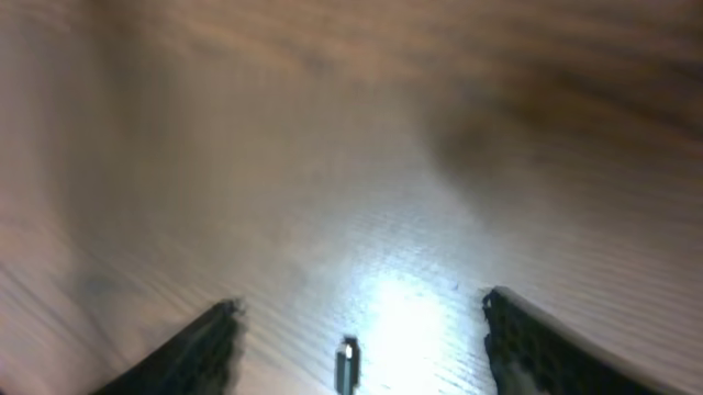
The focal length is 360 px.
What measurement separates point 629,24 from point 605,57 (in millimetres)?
14

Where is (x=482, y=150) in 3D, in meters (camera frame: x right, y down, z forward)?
(0.062, -0.021, 0.164)

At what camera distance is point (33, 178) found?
12.53 inches

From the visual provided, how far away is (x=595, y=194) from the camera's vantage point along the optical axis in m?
0.15

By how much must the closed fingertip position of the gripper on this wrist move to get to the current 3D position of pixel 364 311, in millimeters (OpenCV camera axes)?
(9, 28, 101)

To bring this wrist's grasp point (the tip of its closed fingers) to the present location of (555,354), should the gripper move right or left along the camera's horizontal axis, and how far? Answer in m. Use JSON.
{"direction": "right", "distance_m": 0.038}

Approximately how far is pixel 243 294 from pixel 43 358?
0.867 feet

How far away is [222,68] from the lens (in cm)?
22.1

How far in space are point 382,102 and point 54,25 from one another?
0.29 m

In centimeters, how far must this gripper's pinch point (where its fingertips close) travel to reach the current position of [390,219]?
9.6

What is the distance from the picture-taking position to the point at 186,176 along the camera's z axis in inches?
9.50

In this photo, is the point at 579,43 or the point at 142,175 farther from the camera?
the point at 142,175

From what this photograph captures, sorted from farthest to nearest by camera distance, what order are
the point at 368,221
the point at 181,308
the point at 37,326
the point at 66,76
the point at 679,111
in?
1. the point at 37,326
2. the point at 66,76
3. the point at 181,308
4. the point at 368,221
5. the point at 679,111

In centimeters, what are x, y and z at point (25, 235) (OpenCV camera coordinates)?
(-30.3, 3.7, 33.2)

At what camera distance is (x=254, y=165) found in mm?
217

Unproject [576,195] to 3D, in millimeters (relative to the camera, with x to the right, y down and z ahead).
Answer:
(97, 0, 151)

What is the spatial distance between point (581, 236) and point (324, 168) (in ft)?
0.41

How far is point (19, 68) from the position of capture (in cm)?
31.3

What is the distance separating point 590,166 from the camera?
5.82 inches

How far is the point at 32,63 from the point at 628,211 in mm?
434

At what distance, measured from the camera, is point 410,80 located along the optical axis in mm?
175

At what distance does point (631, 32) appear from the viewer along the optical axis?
139mm

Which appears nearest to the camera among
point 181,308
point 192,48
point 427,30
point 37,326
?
point 427,30

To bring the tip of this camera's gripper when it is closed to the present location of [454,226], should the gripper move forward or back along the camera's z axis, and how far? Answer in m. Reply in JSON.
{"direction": "forward", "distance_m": 0.078}

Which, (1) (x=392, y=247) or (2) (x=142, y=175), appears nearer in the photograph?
(1) (x=392, y=247)

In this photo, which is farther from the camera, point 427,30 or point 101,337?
point 101,337

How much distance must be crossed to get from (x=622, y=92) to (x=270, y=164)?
0.567 feet
